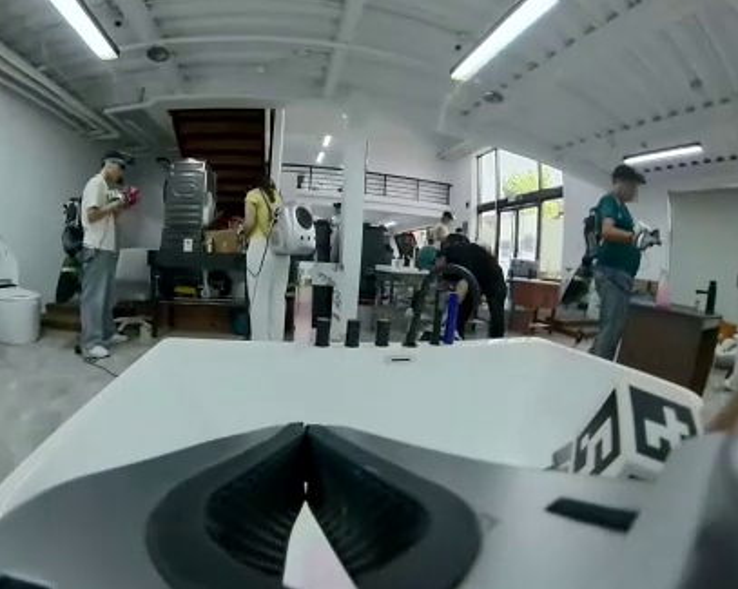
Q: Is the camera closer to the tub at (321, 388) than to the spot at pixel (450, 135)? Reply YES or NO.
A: YES
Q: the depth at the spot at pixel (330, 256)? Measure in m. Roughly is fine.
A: 3.61 meters
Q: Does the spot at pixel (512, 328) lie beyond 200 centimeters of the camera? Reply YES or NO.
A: YES
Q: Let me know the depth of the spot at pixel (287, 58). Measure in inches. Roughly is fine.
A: 88 inches
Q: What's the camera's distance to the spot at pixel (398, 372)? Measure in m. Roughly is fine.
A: 0.89 meters
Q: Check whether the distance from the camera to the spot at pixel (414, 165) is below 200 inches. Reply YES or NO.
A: NO
